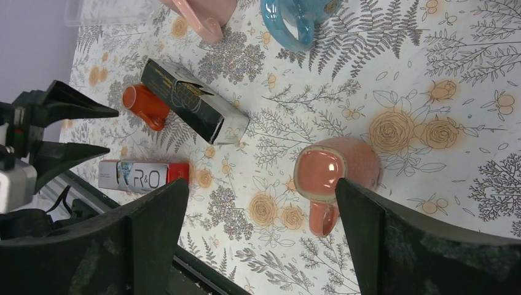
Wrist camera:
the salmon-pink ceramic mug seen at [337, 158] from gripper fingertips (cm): 7.5
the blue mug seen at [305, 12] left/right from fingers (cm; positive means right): +4.5
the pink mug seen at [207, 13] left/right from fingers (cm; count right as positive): -7.3
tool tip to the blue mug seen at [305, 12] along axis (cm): 20.9
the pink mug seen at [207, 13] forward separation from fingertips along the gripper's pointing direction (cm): 28.2
